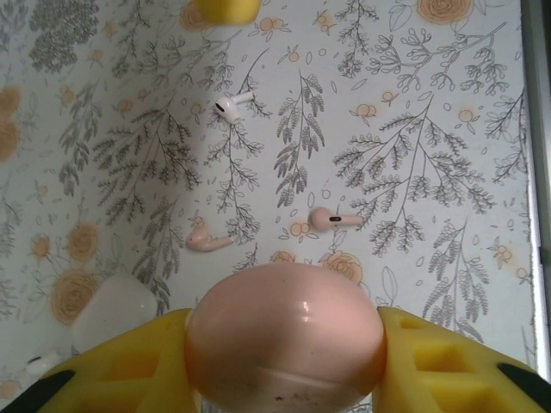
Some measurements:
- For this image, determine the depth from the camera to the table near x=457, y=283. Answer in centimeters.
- It's roughly 20.5 centimeters from the lens.
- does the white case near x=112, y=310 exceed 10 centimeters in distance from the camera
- Yes
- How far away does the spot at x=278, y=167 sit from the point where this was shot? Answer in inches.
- About 9.7 inches from the camera.
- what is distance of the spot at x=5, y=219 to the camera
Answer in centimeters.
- 28.2 centimeters or so.
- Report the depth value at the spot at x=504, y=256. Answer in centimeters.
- 20.4 centimeters or so.
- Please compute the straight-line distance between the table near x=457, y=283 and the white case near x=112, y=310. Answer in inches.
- Close to 8.8 inches.
